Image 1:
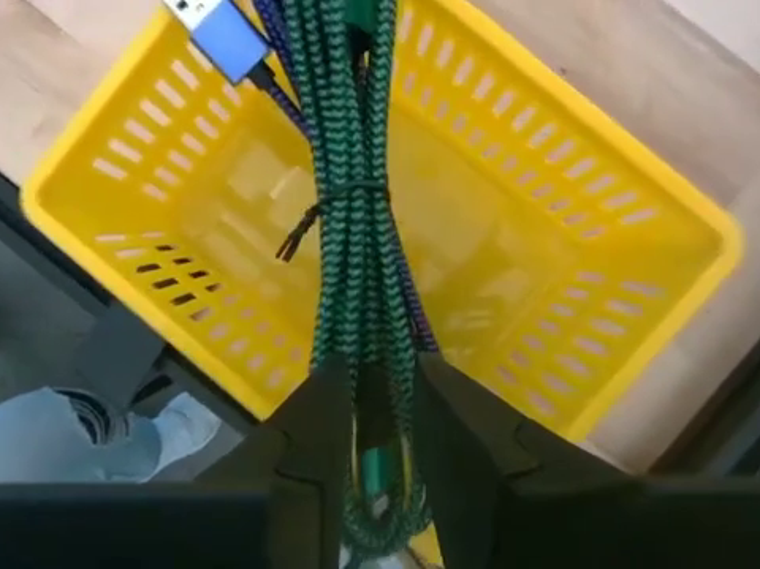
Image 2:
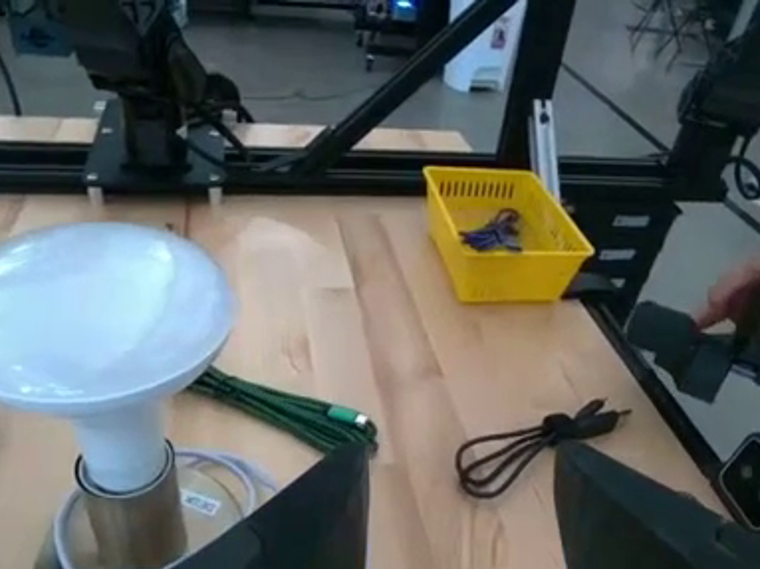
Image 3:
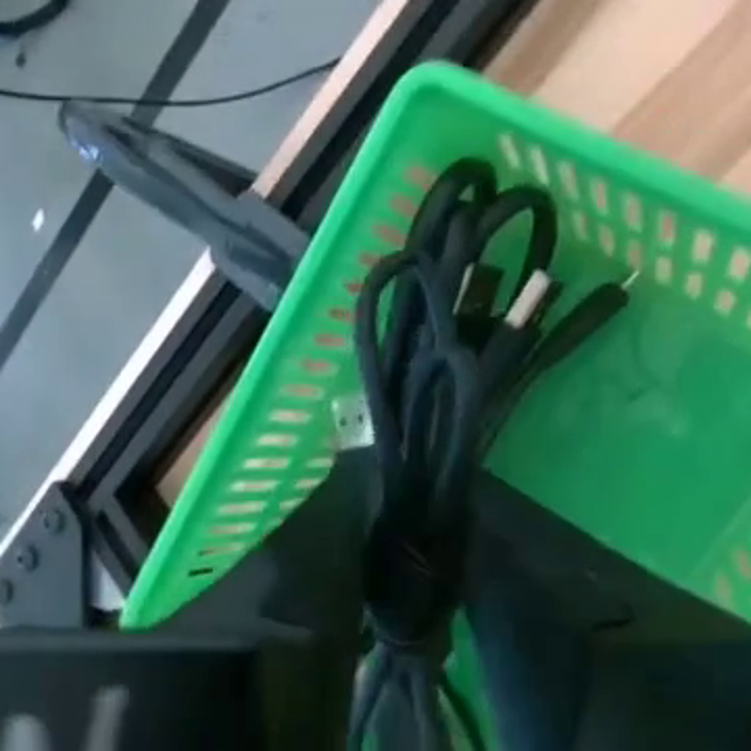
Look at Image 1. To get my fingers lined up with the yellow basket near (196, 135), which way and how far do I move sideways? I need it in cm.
left 5.6 cm

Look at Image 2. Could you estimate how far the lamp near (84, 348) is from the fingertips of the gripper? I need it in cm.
about 14.7 cm

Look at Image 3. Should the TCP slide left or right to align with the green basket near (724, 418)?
right

